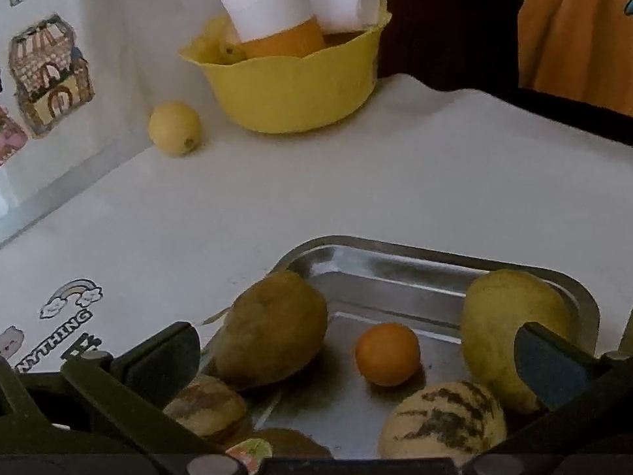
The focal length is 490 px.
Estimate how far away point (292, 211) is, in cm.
38.9
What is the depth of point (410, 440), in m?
0.172
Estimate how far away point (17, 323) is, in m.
0.314
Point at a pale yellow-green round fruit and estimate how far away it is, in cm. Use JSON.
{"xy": [175, 129], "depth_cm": 46.5}
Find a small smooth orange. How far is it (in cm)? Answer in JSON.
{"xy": [389, 350], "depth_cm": 23.8}
